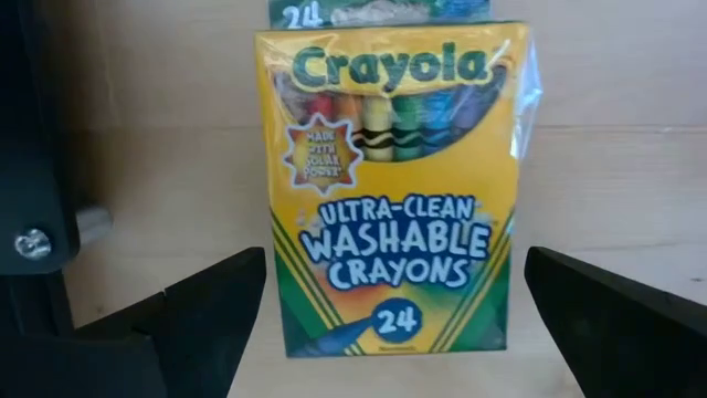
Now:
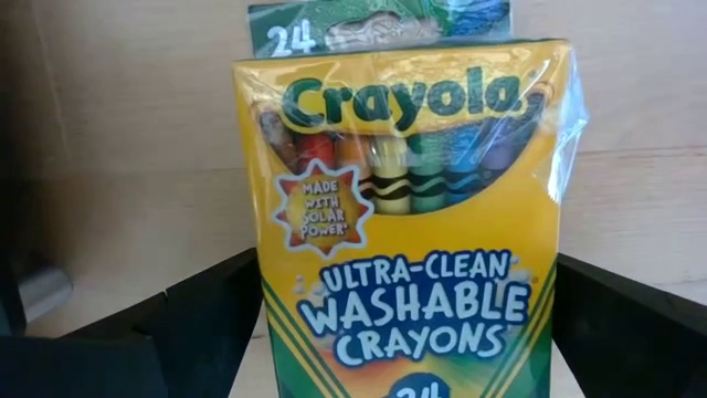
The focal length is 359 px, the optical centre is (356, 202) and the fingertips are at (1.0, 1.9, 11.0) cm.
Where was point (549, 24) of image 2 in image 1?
[525, 12]
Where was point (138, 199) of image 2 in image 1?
[171, 149]
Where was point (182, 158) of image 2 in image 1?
[209, 116]
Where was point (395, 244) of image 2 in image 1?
[379, 186]
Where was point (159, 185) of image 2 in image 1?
[189, 138]
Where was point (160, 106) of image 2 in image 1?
[192, 71]
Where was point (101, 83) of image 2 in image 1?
[144, 50]
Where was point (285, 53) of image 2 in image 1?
[297, 28]
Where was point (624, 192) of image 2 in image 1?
[588, 162]
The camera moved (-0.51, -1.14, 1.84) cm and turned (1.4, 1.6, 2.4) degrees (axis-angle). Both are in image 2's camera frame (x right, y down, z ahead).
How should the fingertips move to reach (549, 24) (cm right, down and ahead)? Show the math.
Match in image 1: (525, 12)
Lens distortion: small
Without the rotation = (525, 12) rotated by (-1.4, -1.6, -2.4) degrees = (503, 19)
Shift in x = 503 - 549 = -46 px
Pixels from centre = 503 - 356 = 147 px
Depth = (focal length * move right - pixels from centre * move ahead) / shift = (359 * (-0.51) - 147 * 1.84) / (-46) = (-183.09 - 270.48) / (-46) = -453.57 / (-46) = 9.9 cm
Right of the camera = (x - centre x) * depth / focal length = (549 - 356) * 9.9 / 359 = 5.3 cm
Down from the camera = (y - centre y) * depth / focal length = (24 - 202) * 9.9 / 359 = -4.9 cm
Offset = (right, down, depth) - fingertips = (5.3, -4.9, 9.9) - (1.0, 1.9, 11.0) = (4.3, -6.8, -1.1) cm
Between the fingers? no
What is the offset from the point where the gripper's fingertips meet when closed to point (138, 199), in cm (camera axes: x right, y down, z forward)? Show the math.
Match in image 1: (171, 149)
Lens distortion: small
Without the rotation = (171, 149) rotated by (-1.4, -1.6, -2.4) degrees = (157, 165)
Shift in y = 165 - 199 = -34 px
Pixels from centre = 165 - 202 = -37 px
Depth = (focal length * move down - pixels from centre * move ahead) / shift = (359 * (-1.14) - (-37) * 1.84) / (-34) = (-409.26 - (-68.08)) / (-34) = -341.18 / (-34) = 10.0 cm
Right of the camera = (x - centre x) * depth / focal length = (138 - 356) * 10.0 / 359 = -6.1 cm
Down from the camera = (y - centre y) * depth / focal length = (199 - 202) * 10.0 / 359 = -0.1 cm
Offset = (right, down, depth) - fingertips = (-6.1, -0.1, 10.0) - (1.0, 1.9, 11.0) = (-7.1, -2.0, -1.0) cm
Between the fingers? no
